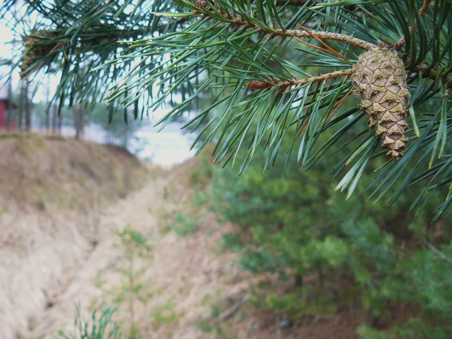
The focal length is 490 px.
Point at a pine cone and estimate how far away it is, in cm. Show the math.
Position in the image: (383, 96)
Edge pixels: (373, 49), (397, 158)
Span in the image = sqrt((397 - 373)**2 + (158 - 49)**2) = 112 px
Physical span ~ 4.8 cm
Depth = focal length * physical span / span in the image = 490 * 4.8 / 112 = 21.0 cm
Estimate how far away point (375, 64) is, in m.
0.210
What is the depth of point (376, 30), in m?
0.228
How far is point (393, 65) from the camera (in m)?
0.210
